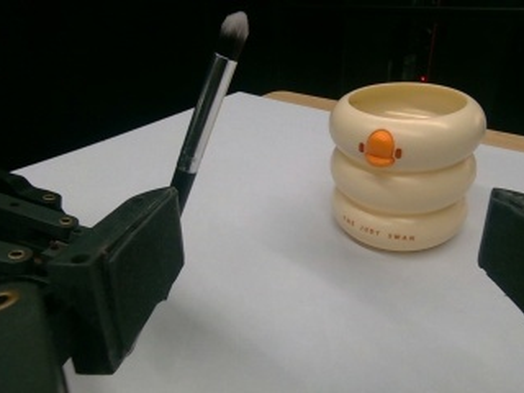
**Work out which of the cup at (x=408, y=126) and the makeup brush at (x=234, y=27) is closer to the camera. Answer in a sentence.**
Out of the cup at (x=408, y=126) and the makeup brush at (x=234, y=27), closest to the camera is the makeup brush.

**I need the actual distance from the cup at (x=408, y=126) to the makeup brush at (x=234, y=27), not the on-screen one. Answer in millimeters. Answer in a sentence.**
The cup at (x=408, y=126) and the makeup brush at (x=234, y=27) sit about 127 millimeters from each other.

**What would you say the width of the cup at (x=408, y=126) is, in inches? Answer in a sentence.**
The real-world width of the cup at (x=408, y=126) is close to 3.8 inches.

